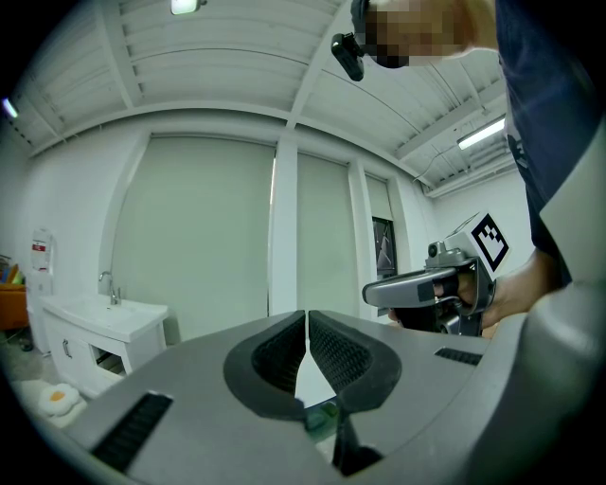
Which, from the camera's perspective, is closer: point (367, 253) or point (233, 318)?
point (233, 318)

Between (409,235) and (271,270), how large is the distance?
6.327 feet

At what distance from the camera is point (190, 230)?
3.248ft

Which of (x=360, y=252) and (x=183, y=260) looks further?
(x=360, y=252)

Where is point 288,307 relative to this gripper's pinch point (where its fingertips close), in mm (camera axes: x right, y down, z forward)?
(-125, 468, 959)

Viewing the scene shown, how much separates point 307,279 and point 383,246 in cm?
140.1

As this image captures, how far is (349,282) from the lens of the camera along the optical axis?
144.7cm

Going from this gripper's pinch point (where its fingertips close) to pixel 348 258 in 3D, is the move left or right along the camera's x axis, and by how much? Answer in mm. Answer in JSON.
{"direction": "right", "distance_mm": 486}

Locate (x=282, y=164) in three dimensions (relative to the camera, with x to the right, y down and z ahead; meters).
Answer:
(-0.201, -0.761, 1.296)

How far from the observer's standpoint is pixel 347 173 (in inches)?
68.35

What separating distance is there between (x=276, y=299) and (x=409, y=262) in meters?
1.824

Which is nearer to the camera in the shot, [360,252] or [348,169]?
[360,252]

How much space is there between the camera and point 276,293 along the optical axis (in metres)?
1.061

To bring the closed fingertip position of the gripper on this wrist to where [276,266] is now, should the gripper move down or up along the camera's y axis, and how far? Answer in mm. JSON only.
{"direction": "down", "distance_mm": 143}

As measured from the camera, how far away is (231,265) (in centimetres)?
107.9

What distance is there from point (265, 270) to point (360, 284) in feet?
3.290

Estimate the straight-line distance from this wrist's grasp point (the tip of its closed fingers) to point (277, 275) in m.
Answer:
1.023

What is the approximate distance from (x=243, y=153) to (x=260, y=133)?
292 mm

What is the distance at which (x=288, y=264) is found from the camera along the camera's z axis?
1137mm

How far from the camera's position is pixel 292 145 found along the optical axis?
1.379m

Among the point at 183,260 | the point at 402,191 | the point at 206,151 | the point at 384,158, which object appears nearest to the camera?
the point at 183,260

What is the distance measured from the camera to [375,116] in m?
1.248

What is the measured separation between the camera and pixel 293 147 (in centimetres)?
138.0

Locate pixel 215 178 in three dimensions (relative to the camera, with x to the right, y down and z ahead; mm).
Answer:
(-804, -580, 1130)

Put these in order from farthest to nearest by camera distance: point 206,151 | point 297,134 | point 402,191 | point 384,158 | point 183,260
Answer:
point 402,191 → point 384,158 → point 297,134 → point 206,151 → point 183,260

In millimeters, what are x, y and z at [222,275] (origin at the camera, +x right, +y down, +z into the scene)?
(-647, 268, 1038)

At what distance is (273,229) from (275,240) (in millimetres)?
92
